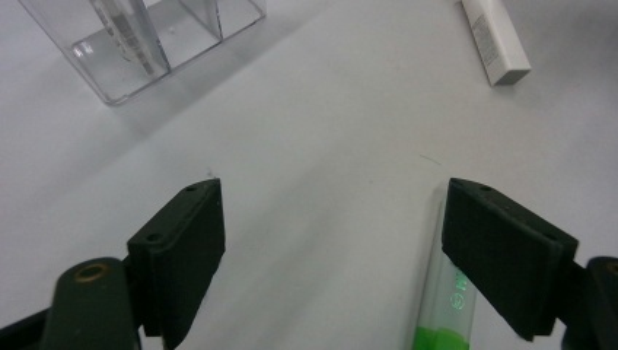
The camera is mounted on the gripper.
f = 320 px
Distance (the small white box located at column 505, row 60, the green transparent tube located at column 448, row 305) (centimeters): 16.9
